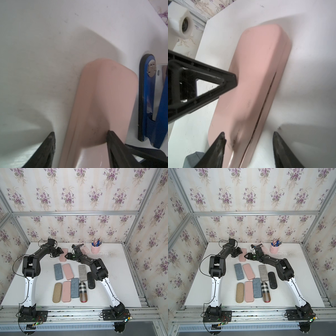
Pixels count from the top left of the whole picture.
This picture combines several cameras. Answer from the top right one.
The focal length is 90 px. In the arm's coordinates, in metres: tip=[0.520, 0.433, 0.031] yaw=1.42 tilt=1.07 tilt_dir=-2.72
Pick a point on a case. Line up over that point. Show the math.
Case: at (257, 72)
Spot straight below the gripper: (246, 137)
Offset right in the picture ≈ 0.024 m
Offset up in the picture ≈ 0.056 m
Picture right, in the arm's axes = (cos(yaw), sin(yaw)) = (cos(1.42), sin(1.42)) = (0.150, 0.989)
Picture up, in the arm's axes = (-sin(yaw), cos(yaw)) = (-0.989, 0.150)
Move = offset right × picture right + offset up × picture up = 0.024 × (0.150, 0.989) + 0.056 × (-0.989, 0.150) = (-0.052, 0.032) m
New position = tip + move = (0.520, 0.433) + (-0.052, 0.032) = (0.468, 0.465) m
Length of the move = √((-0.052)² + 0.032²) = 0.061 m
Lined up before the move (within 0.02 m)? 0.061 ≥ 0.02, so no
